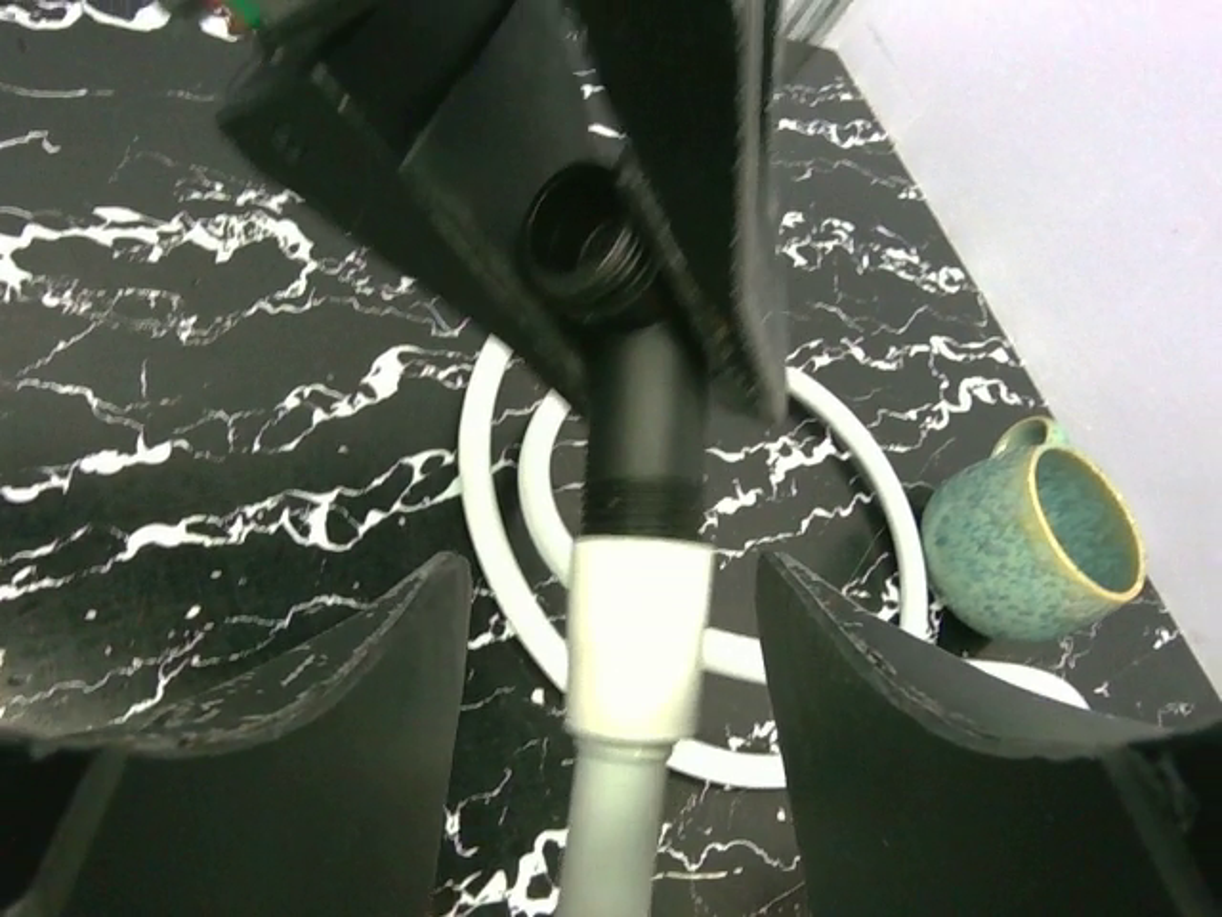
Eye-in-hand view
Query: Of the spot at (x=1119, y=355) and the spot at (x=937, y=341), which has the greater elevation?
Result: The spot at (x=1119, y=355).
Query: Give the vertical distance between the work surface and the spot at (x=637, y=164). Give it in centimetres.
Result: 24.2 cm.
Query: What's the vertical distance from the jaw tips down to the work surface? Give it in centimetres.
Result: 17.0 cm.
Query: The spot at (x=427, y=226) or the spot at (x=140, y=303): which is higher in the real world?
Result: The spot at (x=427, y=226).
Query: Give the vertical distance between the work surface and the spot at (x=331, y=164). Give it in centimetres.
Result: 21.7 cm.
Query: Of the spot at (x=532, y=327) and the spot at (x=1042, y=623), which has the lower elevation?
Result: The spot at (x=1042, y=623).
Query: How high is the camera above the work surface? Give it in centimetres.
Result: 29.6 cm.
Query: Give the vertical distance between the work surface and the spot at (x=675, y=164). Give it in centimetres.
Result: 24.5 cm.
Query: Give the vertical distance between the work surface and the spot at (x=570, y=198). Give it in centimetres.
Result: 22.1 cm.
